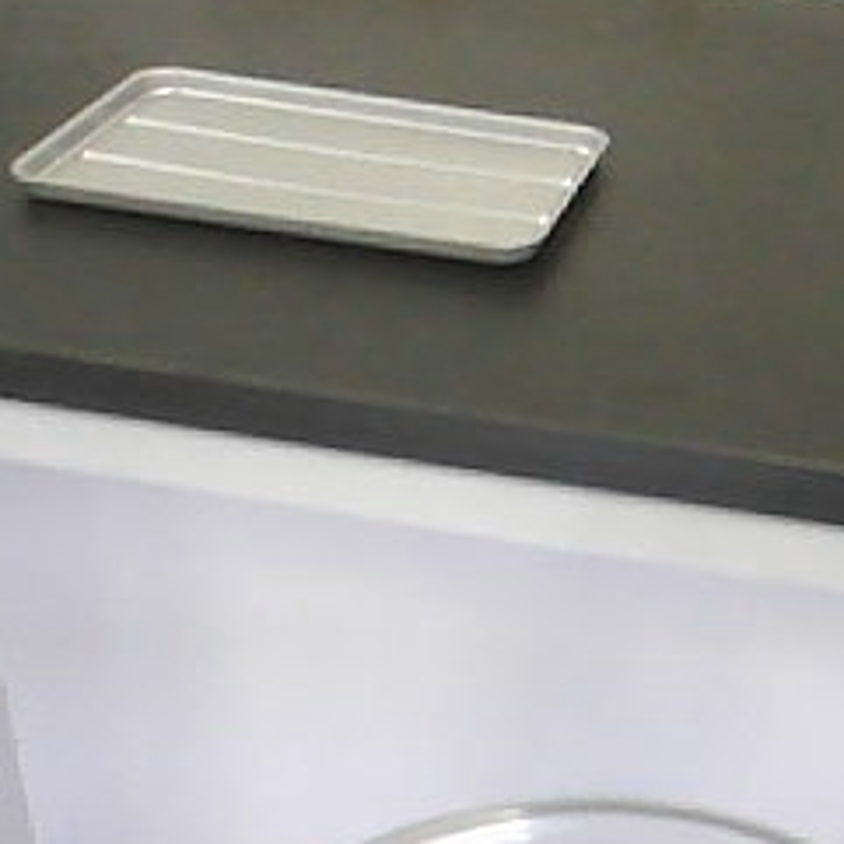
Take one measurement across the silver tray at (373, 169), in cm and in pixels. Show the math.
True span ≈ 24.0 cm
Edges: (64, 126), (570, 198)
Span in pixels = √((570 − 64)² + (198 − 126)²) = 511 px
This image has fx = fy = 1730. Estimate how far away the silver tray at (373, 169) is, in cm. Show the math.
Depth = focal length × true span ÷ span in pixels = 1730 × 24.0 ÷ 511 = 81.3 cm
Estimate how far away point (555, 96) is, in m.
0.89
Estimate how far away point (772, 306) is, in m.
0.70
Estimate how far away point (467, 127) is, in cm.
82.7
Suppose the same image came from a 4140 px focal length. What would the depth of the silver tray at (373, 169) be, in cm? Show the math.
Depth = focal length × true span ÷ span in pixels = 4140 × 24.0 ÷ 511 = 194.4 cm
